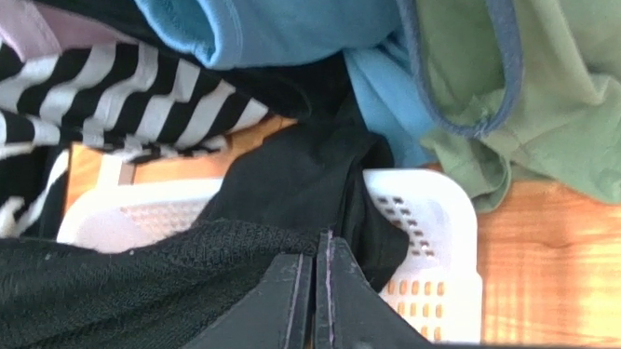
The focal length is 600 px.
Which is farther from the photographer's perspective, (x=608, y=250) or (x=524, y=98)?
(x=608, y=250)

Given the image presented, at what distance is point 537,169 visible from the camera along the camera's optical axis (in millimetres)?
400

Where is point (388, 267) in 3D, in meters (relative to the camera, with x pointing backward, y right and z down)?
(-0.420, 0.055, 0.065)

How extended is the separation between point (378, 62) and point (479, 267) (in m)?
0.162

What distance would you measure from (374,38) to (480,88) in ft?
0.289

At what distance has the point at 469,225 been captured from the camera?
0.332 m

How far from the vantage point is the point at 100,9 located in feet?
0.991

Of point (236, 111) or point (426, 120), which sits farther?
point (236, 111)

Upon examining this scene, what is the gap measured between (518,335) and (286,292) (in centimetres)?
33.9

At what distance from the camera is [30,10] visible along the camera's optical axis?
348 mm

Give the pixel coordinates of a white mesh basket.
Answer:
(425, 211)

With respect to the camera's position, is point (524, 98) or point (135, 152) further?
point (135, 152)

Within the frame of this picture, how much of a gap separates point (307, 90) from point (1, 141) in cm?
20.3

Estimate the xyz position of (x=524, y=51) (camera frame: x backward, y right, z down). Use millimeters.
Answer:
(-298, 107, -61)

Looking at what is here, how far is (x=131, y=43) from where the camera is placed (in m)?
0.464

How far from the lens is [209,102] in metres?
0.527

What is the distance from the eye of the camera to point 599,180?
15.24 inches

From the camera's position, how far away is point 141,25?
0.321m
